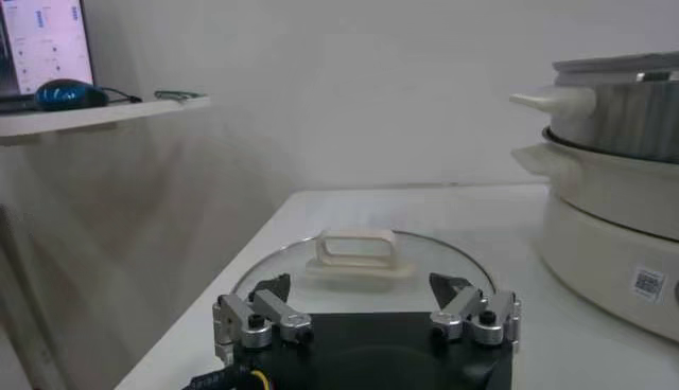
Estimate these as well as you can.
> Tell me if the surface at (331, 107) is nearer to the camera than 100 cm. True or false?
true
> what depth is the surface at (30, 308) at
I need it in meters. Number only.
1.001
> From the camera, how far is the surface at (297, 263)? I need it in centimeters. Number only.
44.8
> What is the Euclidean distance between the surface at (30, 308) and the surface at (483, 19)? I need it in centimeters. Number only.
136.9
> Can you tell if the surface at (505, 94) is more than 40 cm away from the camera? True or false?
true
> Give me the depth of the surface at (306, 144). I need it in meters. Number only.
0.717
